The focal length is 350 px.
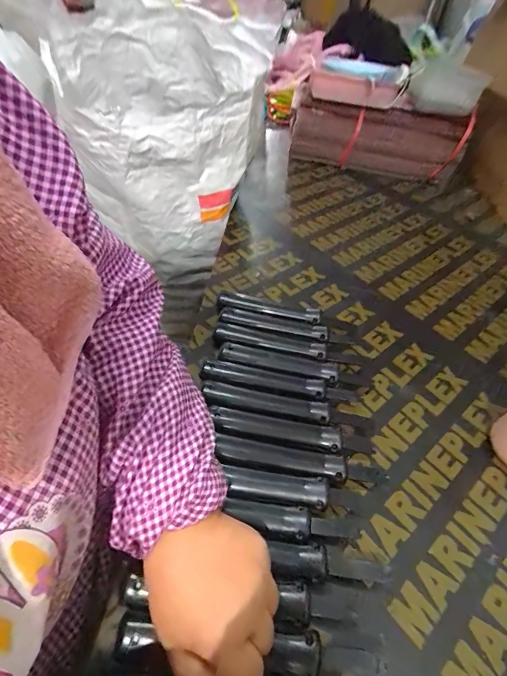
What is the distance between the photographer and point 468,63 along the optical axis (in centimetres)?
55.6

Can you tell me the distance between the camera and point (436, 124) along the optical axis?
0.73 metres

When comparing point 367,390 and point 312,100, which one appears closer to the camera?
point 367,390

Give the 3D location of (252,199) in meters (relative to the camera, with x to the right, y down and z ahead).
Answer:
(-0.002, -0.289, 0.739)

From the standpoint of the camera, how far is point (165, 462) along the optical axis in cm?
26.2

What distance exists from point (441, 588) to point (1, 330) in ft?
1.27

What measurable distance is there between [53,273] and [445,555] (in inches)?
15.42

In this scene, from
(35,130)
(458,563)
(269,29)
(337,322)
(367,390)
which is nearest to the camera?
(35,130)

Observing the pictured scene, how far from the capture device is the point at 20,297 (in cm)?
17.1

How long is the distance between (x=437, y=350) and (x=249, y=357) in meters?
0.27

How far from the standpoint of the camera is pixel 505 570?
12.59 inches

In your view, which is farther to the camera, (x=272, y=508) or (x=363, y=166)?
(x=363, y=166)

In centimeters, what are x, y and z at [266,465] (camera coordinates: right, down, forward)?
(1.3, 12.8, 35.6)

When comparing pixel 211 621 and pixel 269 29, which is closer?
pixel 211 621

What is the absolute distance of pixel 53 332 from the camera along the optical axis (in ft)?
0.65

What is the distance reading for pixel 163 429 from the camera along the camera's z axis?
0.27 m

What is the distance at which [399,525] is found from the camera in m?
0.34

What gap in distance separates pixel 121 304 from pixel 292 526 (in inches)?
9.67

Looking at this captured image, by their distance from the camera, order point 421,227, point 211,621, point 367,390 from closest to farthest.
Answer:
point 211,621
point 367,390
point 421,227

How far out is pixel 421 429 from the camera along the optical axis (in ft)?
1.37

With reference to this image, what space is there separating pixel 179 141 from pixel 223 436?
0.40 m

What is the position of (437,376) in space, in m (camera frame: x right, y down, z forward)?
(0.242, 0.050, 0.465)

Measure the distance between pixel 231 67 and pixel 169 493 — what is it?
615mm
